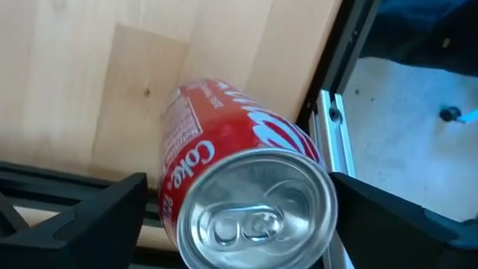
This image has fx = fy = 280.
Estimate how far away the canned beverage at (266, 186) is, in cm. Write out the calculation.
True size ~ 5.5 cm
Endpoints: (161, 179), (334, 191)
Size in the image = sqrt((334 - 161)**2 + (191 - 179)**2) = 173 px
Depth = focal length * true size / size in the image = 280 * 5.5 / 173 = 8.9 cm
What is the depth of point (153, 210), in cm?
20.7
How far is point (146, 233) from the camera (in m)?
0.217
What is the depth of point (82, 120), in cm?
19.3
